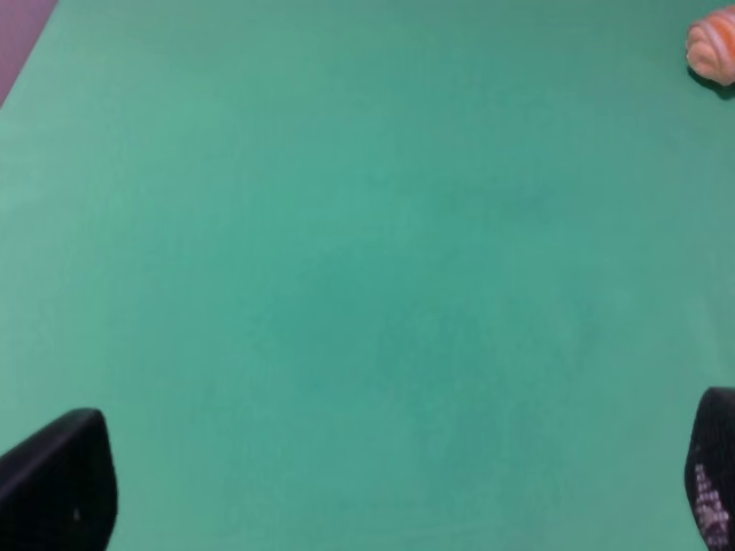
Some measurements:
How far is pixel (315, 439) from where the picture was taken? About 0.355 m.
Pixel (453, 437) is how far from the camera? Close to 0.360 m.
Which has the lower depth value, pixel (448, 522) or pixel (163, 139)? Pixel (448, 522) is closer to the camera.
